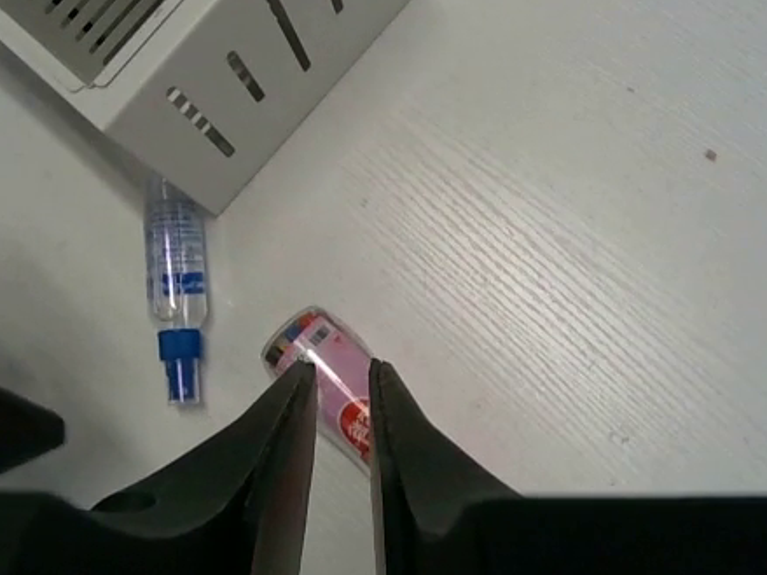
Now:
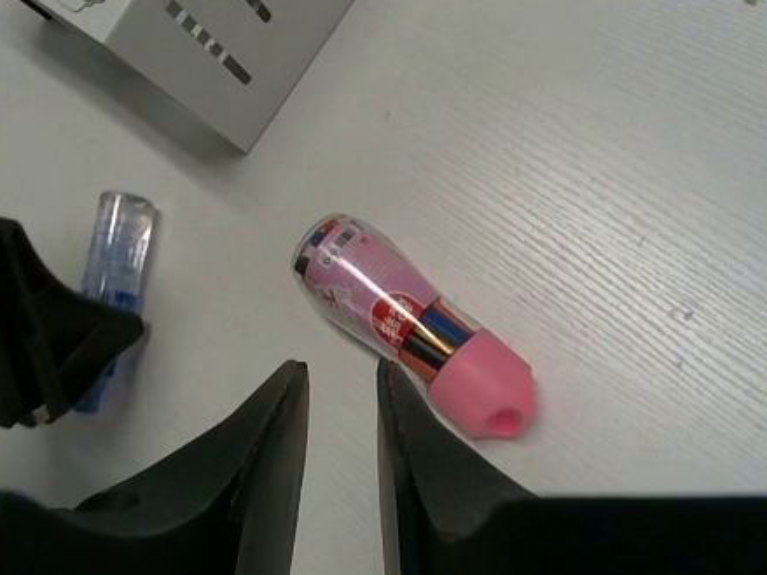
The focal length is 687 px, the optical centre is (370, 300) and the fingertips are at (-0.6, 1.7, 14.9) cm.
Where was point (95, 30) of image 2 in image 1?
[93, 115]
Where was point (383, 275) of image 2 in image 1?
[354, 378]
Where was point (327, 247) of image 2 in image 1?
[302, 343]
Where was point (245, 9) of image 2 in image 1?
[242, 92]
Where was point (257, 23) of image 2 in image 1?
[250, 103]
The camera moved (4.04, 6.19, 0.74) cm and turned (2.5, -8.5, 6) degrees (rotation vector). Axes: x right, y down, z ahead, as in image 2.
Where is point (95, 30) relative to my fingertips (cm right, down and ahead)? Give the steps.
In image 1: (93, 115)
Lens distortion: small
With the camera's turn undone = (93, 115) rotated by (-2.5, 8.5, -6) degrees = (193, 178)
Shift in y = 178 - 30 = 148 px
Pixels from centre = 178 - 300 = -122 px
Depth = (focal length × move down - pixels from centre × move ahead) / shift = (687 × 6.19 - (-122) × 0.74) / 148 = (4252.53 - (-90.28)) / 148 = 4342.81 / 148 = 29.3 cm
Right of the camera ≈ -11.9 cm
Down from the camera ≈ -11.6 cm
Offset = (right, down, depth) - fingertips = (-11.9, -11.6, 29.3) - (-0.6, 1.7, 14.9) = (-11.3, -13.3, 14.4) cm
Is that point where the fingertips would close? no
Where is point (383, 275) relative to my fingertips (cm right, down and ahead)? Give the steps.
In image 1: (354, 378)
Lens distortion: small
With the camera's turn undone = (354, 378) rotated by (-2.5, 8.5, -6) degrees = (466, 405)
Shift in y = 405 - 275 = 130 px
Pixels from centre = 405 - 300 = 105 px
Depth = (focal length × move down - pixels from centre × move ahead) / shift = (687 × 6.19 - 105 × 0.74) / 130 = (4252.53 - 77.7) / 130 = 4174.83 / 130 = 32.1 cm
Right of the camera = (x - centre x) × depth / focal length = (383 - 370) × 32.1 / 687 = 0.6 cm
Down from the camera = (y - centre y) × depth / focal length = (275 - 300) × 32.1 / 687 = -1.2 cm
Offset = (right, down, depth) - fingertips = (0.6, -1.2, 32.1) - (-0.6, 1.7, 14.9) = (1.2, -2.9, 17.2) cm
Is that point where the fingertips would close? no
